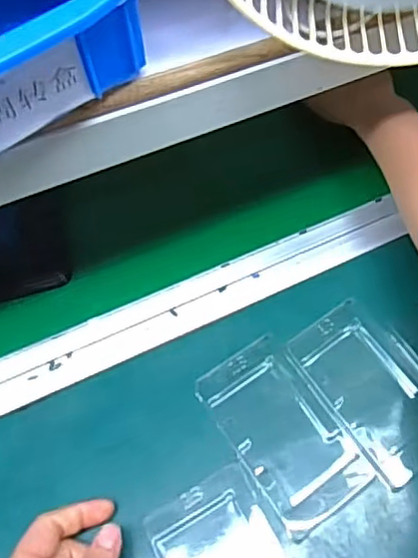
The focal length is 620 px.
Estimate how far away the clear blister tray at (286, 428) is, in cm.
44.5
